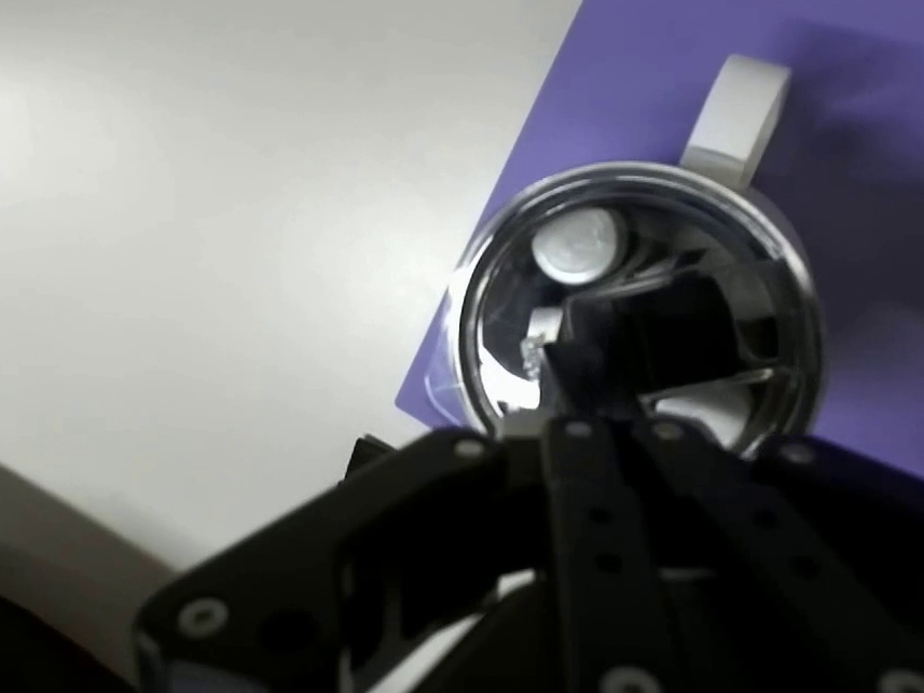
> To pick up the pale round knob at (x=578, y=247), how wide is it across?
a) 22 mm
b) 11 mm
a)
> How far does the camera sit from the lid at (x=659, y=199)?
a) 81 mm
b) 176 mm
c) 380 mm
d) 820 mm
b)
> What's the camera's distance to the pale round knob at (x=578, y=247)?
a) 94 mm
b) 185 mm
b)
